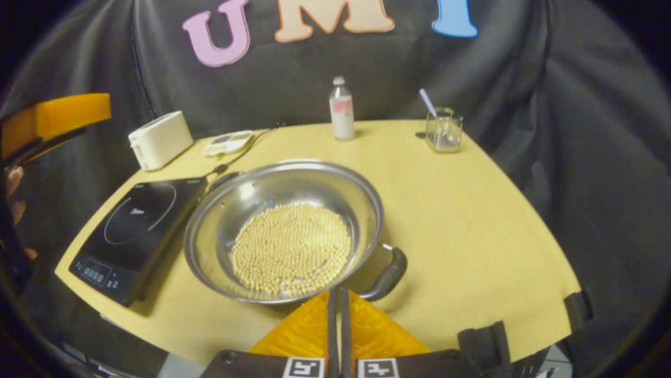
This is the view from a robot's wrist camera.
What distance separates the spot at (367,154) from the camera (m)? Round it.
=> 0.56 m.
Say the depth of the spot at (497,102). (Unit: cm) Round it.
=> 64 cm.
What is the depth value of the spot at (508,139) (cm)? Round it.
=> 73 cm.
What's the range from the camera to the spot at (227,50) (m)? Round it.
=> 0.62 m.
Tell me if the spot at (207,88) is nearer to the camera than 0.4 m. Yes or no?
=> No.
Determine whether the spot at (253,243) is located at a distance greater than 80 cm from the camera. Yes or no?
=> No.
